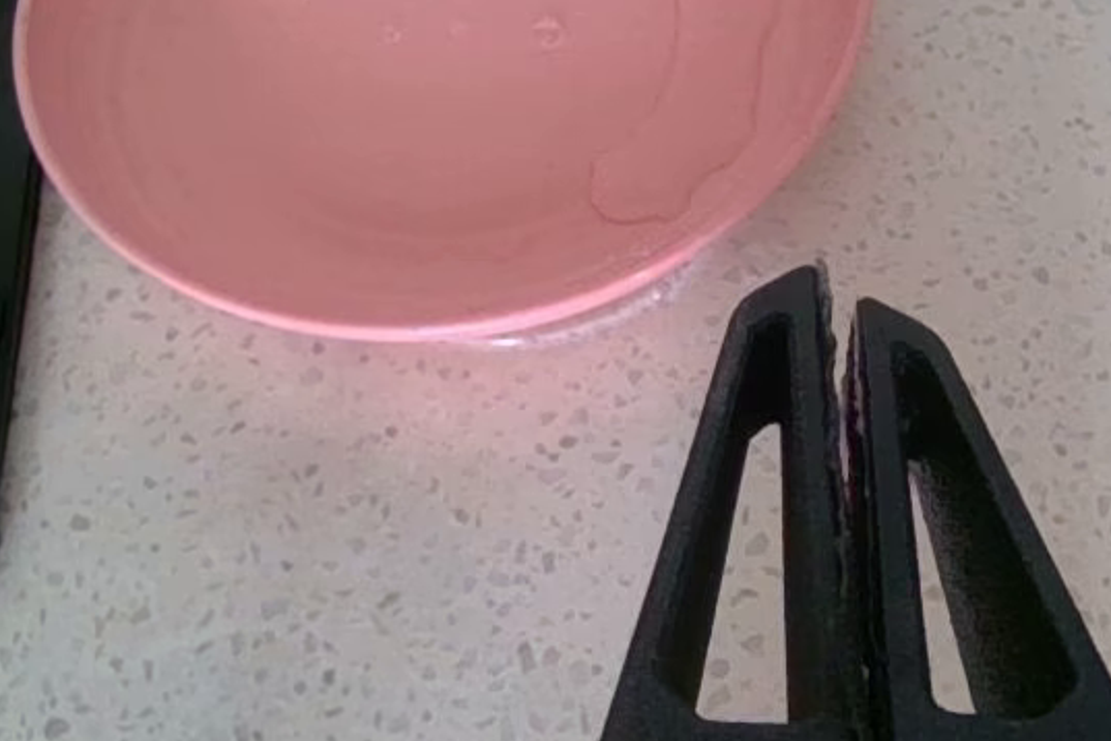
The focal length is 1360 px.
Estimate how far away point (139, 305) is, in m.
0.33
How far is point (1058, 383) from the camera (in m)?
0.30
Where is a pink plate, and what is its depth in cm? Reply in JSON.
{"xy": [441, 7], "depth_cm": 34.7}
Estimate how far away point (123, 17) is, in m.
0.32
